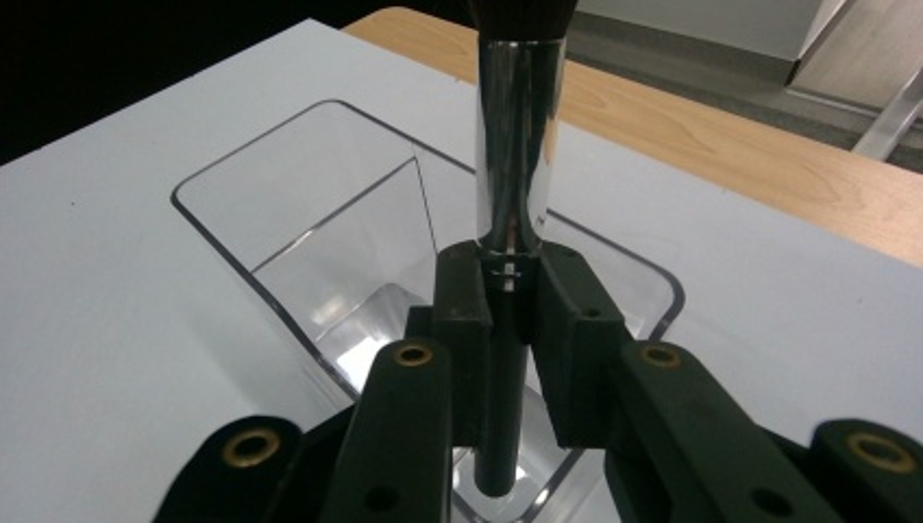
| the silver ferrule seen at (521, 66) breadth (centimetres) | 1.4 |
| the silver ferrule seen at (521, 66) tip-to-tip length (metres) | 0.039 |
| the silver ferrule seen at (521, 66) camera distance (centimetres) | 7.6 |
